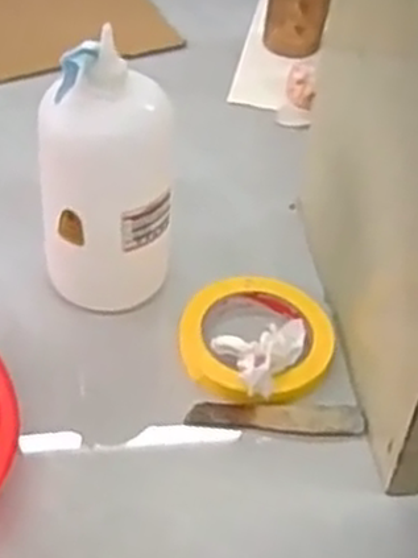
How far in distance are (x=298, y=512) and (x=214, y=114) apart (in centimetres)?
41.4

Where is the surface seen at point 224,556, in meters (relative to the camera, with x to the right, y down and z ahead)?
(0.009, 0.163, 0.566)

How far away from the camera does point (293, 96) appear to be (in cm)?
86.6

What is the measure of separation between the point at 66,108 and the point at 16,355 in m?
0.177

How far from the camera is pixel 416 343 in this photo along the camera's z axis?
0.527m

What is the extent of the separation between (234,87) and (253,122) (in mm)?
57

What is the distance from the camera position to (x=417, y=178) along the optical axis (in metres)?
0.519

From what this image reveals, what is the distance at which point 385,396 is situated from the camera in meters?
0.589

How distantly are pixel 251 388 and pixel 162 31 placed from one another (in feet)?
1.609

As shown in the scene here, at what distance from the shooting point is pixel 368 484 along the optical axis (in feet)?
1.983

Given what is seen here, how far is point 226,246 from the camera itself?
0.752 metres

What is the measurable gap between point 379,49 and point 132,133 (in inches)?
6.59

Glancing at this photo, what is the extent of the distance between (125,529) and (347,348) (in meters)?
0.204

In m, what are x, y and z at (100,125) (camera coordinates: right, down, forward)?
(-0.070, -0.099, 0.590)

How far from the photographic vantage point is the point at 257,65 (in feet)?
3.070

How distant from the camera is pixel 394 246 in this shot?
1.845 ft

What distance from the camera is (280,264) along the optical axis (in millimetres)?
746

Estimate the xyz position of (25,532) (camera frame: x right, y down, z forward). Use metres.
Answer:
(-0.110, 0.150, 0.563)
